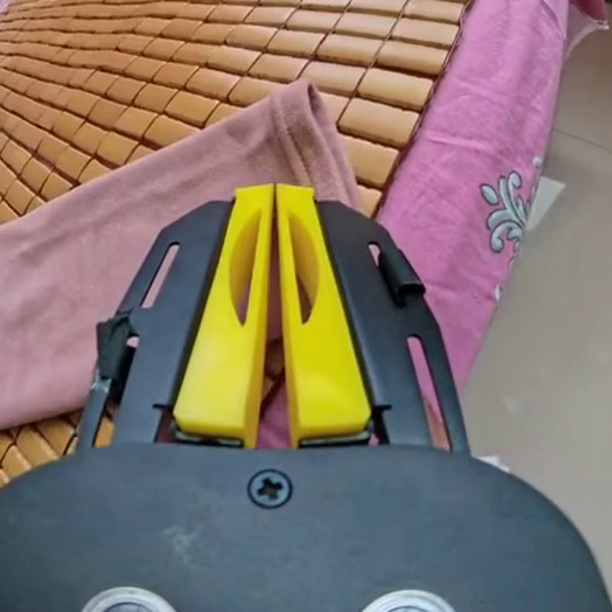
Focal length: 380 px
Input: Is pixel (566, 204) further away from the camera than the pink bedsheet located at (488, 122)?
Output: Yep
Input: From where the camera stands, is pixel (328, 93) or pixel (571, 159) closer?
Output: Pixel (328, 93)
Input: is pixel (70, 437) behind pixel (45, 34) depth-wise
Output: Nope
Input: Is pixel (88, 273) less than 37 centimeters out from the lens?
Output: Yep
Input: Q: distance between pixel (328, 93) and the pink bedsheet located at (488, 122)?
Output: 9.5 centimeters
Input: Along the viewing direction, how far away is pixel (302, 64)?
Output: 21.1 centimeters
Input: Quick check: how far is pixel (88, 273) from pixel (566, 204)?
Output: 80.0 centimeters
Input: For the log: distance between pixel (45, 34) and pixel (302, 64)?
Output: 42.1 centimeters
